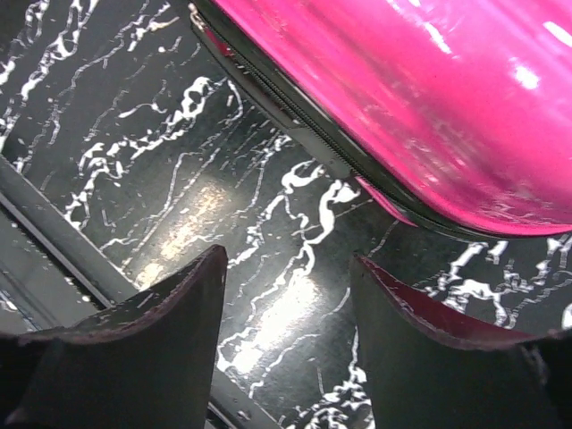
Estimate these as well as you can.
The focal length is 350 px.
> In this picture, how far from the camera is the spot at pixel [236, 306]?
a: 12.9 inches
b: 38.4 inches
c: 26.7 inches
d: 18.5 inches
a
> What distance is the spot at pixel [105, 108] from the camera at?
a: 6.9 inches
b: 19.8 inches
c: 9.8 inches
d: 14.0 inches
d
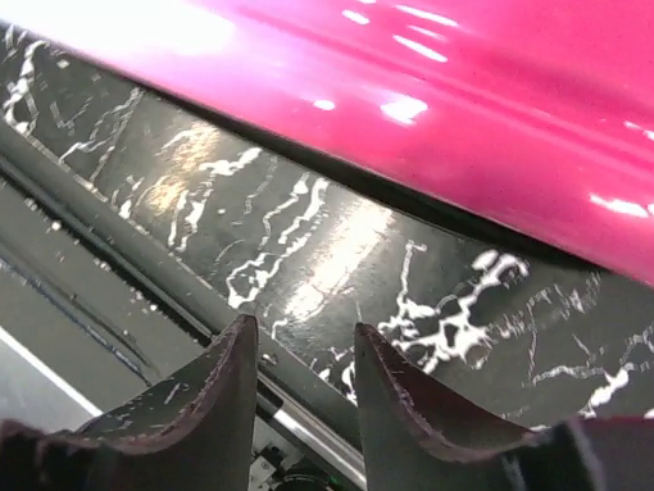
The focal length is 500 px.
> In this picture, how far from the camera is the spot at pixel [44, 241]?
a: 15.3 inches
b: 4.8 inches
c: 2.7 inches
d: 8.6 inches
a
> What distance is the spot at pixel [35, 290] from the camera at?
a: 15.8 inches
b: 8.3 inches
a
